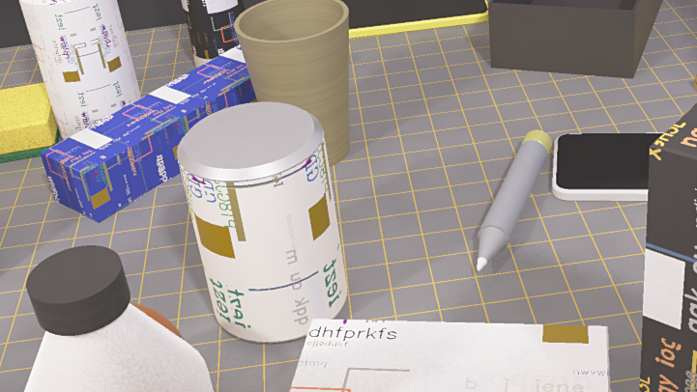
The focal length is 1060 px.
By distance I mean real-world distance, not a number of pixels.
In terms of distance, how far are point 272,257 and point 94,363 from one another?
0.648 feet

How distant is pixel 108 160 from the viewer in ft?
2.210

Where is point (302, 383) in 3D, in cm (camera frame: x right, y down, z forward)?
(-1.9, 7.5, 42.7)

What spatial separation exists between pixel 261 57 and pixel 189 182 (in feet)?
0.516

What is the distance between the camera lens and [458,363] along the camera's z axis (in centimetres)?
42.6

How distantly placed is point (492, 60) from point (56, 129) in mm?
327

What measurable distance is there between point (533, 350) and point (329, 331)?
0.284ft

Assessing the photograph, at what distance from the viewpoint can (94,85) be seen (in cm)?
73.4

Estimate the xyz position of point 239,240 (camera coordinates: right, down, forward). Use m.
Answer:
(-0.054, 0.022, 0.524)

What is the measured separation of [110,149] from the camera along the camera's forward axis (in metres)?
0.683

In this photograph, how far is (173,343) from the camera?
1.187 feet

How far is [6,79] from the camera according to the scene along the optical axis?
2.897 feet

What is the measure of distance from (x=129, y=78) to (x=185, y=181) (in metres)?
0.250

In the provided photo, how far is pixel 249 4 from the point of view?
1040 millimetres

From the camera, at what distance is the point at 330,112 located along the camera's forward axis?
0.683 m

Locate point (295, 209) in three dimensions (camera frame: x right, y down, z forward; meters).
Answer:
(-0.026, 0.006, 0.520)

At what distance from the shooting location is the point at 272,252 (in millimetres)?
528
